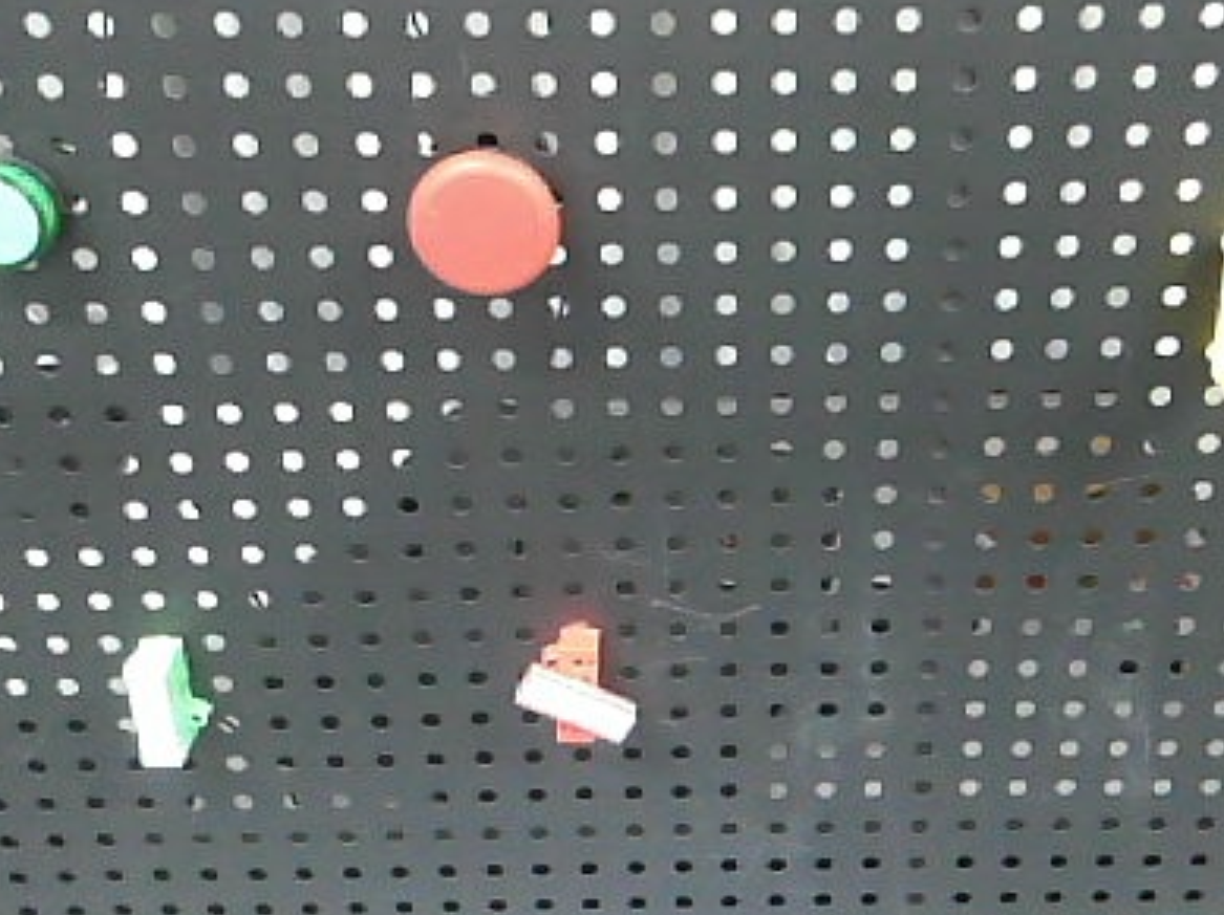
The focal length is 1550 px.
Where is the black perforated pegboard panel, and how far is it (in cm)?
(476, 369), 44.0 cm
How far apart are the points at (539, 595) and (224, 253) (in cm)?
13.7
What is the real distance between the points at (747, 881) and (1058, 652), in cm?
13.5
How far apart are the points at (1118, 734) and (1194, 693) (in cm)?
2.8
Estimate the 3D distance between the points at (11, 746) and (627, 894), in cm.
20.6
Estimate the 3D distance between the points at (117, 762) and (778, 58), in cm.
31.0
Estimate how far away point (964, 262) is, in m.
0.43
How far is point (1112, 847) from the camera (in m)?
0.52
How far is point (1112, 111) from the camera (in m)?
0.41
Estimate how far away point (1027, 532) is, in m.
0.47
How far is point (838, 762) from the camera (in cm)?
50.6
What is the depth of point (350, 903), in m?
0.53
